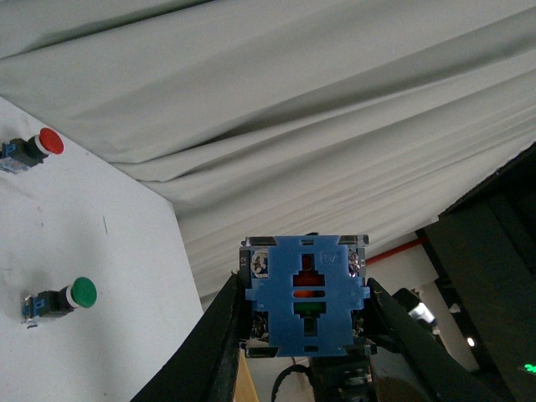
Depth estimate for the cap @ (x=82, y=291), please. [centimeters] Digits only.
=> 39.1
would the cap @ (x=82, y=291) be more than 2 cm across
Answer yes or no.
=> Yes
